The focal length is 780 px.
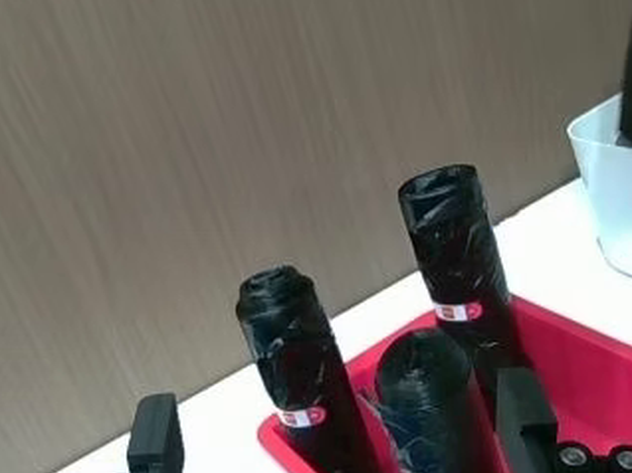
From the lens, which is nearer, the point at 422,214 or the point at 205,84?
the point at 422,214

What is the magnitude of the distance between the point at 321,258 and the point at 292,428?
243 millimetres

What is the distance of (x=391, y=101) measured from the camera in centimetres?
63.3

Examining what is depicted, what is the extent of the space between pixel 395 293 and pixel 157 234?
21.2 cm

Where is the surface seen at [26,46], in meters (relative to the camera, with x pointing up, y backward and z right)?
(0.123, -0.495, -0.188)

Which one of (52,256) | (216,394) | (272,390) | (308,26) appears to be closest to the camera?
(272,390)

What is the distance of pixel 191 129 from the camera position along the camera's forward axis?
0.562 m

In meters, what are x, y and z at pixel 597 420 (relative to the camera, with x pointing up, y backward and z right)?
(-0.103, -0.456, 0.159)

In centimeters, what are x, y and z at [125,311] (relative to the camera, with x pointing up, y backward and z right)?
(-5.4, -58.0, -14.0)

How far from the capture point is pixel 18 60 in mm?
495

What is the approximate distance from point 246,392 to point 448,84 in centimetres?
30.1

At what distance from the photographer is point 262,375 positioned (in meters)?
0.403

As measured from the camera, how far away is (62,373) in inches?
22.48

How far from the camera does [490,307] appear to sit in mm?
450

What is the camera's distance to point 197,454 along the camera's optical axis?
1.858ft

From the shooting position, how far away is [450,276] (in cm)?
43.7

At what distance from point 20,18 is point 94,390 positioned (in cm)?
27.3

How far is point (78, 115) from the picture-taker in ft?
1.715

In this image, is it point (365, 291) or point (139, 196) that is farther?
point (365, 291)

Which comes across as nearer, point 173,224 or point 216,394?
point 173,224

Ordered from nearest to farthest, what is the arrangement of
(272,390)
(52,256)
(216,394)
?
1. (272,390)
2. (52,256)
3. (216,394)

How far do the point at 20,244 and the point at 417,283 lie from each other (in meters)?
0.323
